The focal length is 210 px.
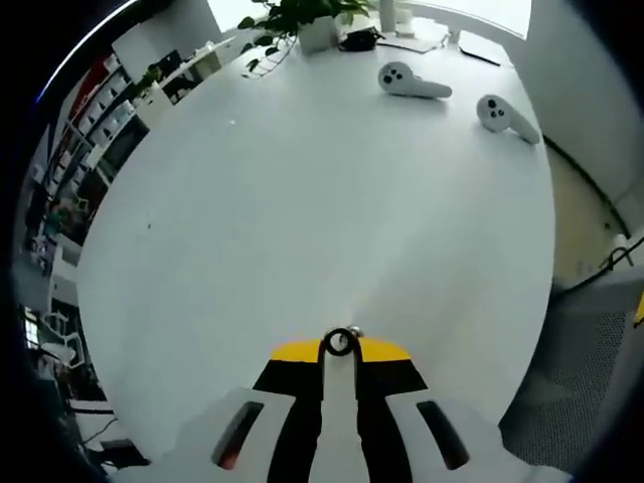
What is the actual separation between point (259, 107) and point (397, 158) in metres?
0.312

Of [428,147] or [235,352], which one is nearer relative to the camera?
[235,352]

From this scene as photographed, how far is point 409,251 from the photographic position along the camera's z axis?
0.664 ft

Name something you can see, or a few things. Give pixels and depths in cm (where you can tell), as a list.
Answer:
- small metal washer [340,341]
- white table [303,201]: 24.1 cm
- potted plant [317,31]

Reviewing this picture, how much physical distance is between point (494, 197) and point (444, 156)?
85 millimetres

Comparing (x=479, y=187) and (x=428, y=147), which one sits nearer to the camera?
(x=479, y=187)

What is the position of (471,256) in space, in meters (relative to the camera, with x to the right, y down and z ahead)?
(0.140, 0.011, 0.189)

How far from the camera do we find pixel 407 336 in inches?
6.85

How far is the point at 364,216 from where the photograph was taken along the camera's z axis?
0.223 m

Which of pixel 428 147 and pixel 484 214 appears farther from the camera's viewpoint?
pixel 428 147

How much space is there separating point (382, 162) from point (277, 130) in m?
0.186

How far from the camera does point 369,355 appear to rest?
85 millimetres

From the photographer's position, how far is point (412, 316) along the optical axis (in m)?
0.180

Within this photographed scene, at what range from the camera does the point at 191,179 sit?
301 millimetres

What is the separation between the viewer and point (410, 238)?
0.677ft

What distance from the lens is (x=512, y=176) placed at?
0.214 meters

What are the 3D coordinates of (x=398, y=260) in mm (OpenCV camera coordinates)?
(61, 14, 201)

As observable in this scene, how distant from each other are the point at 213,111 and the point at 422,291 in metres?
0.590
